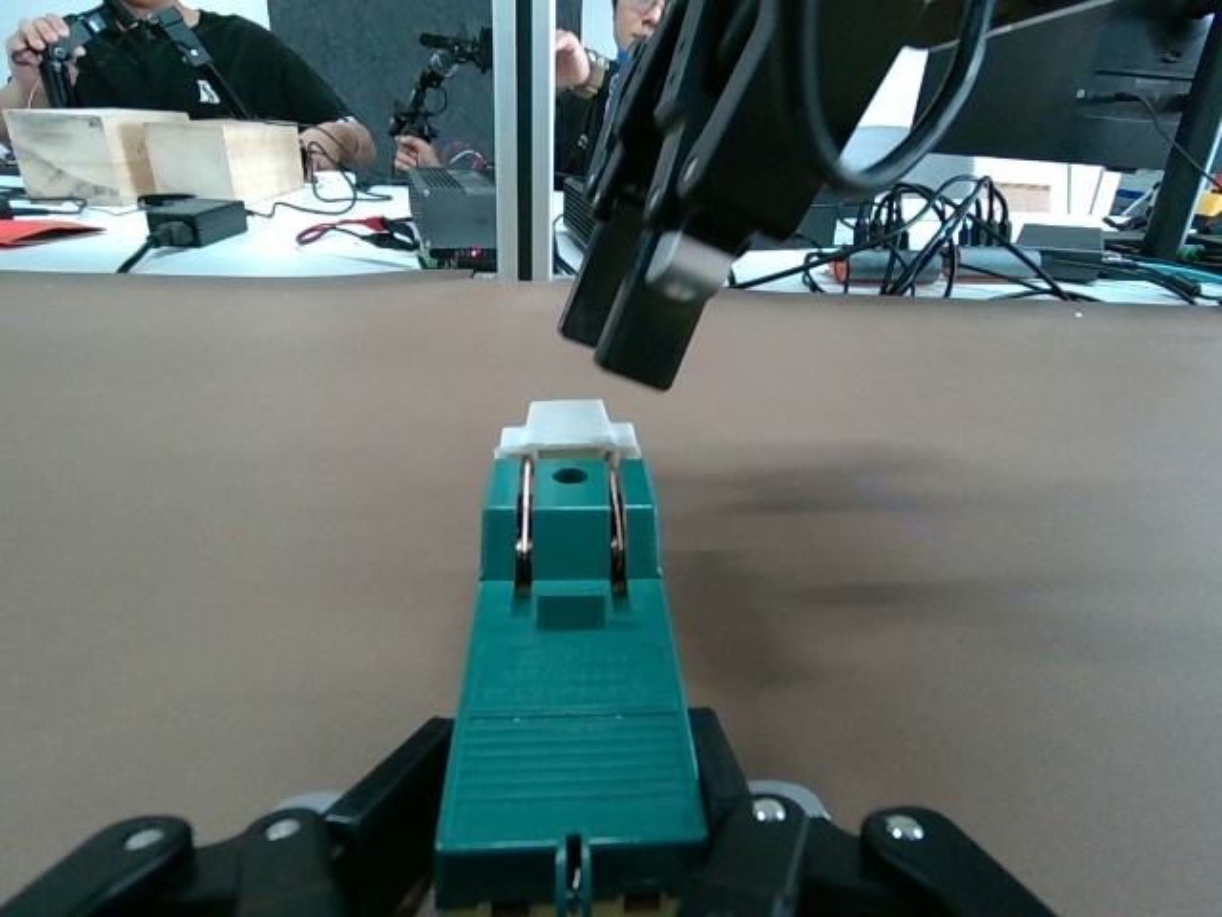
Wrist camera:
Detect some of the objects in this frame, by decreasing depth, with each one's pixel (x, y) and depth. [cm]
wooden box: [249, 163]; 93.6 cm
wooden box: [90, 155]; 85.9 cm
black monitor: [1041, 88]; 75.9 cm
black power adapter: [207, 222]; 67.9 cm

